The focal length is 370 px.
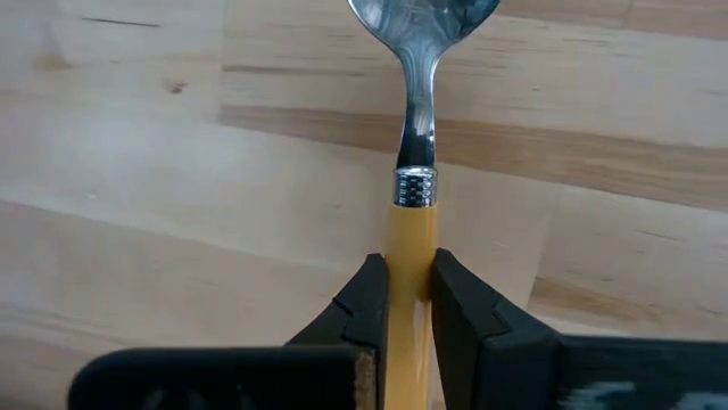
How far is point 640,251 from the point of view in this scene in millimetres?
111

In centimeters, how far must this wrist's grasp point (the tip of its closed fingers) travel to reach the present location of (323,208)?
3.6

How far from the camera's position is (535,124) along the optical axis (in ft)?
0.356

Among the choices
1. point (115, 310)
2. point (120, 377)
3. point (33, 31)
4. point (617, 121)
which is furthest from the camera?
point (115, 310)

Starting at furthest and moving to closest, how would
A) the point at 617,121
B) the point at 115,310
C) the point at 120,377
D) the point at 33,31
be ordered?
the point at 115,310
the point at 33,31
the point at 617,121
the point at 120,377

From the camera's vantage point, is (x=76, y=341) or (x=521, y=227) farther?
(x=76, y=341)

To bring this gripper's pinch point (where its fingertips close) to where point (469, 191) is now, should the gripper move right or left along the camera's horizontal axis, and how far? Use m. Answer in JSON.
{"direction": "right", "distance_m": 0.020}

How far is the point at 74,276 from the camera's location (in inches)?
5.88

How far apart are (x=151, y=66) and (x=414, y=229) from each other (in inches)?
4.12

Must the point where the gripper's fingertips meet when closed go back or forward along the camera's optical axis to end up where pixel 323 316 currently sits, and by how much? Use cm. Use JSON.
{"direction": "back", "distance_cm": 4.1}

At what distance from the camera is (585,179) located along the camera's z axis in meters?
0.110

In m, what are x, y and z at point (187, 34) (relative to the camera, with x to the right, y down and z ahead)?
(-0.060, -0.056, 0.120)

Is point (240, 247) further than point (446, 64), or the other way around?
point (240, 247)

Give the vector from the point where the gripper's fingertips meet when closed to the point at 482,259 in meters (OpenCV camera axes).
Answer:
(0.026, -0.001, 0.011)

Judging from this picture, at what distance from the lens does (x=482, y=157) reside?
0.113 meters

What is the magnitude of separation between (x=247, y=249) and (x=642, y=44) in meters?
0.137

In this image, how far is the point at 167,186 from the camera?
0.437 ft

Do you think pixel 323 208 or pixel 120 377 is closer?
pixel 120 377

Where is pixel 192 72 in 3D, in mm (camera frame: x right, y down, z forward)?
(-59, -44, 122)

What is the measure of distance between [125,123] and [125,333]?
8.6 centimetres

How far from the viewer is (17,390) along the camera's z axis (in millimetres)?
169

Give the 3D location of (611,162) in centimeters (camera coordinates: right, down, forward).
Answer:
(7.0, -1.3, 10.7)

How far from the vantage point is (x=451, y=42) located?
8.9 centimetres

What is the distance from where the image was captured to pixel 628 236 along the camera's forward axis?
11.1 cm

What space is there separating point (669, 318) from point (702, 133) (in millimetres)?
57

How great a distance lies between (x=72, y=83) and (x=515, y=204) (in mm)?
158

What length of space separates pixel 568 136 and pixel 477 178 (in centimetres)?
2.8
